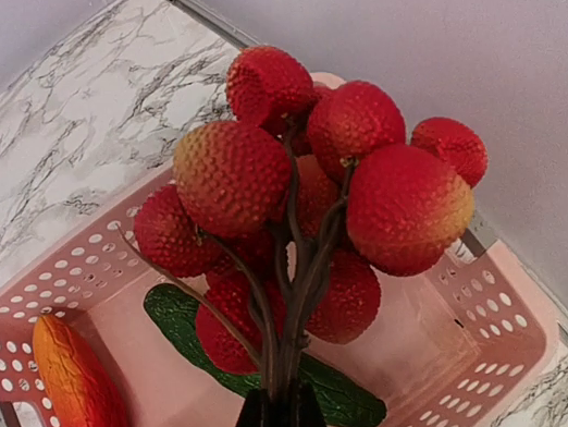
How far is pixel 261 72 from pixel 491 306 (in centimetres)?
17.1

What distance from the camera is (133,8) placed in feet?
1.361

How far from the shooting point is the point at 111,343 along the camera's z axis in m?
0.249

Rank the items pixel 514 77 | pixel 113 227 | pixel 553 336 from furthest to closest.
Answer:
1. pixel 113 227
2. pixel 514 77
3. pixel 553 336

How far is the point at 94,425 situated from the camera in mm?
188

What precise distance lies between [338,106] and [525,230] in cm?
20.7

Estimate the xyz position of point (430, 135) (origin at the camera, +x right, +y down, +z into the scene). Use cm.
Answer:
(5.0, -2.6, 12.1)

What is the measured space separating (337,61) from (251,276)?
244 mm

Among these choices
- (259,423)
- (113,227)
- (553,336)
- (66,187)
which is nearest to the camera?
(259,423)

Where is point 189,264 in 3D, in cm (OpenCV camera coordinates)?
(-3.2, 1.7, 12.3)

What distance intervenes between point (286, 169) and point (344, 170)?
1.9 cm

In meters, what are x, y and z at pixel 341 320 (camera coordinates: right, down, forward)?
(0.020, 0.037, 0.127)

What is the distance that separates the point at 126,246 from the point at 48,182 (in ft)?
0.542

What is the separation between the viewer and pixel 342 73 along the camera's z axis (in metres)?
0.304

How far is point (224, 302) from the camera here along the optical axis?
12.3cm

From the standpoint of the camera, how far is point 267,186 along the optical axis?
108 mm

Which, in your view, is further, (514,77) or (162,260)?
(514,77)

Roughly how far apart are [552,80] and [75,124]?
40.8 centimetres

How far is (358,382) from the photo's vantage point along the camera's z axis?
22.3cm

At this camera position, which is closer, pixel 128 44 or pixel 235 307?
pixel 235 307

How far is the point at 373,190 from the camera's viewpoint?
9.8 cm

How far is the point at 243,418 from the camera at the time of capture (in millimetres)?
75
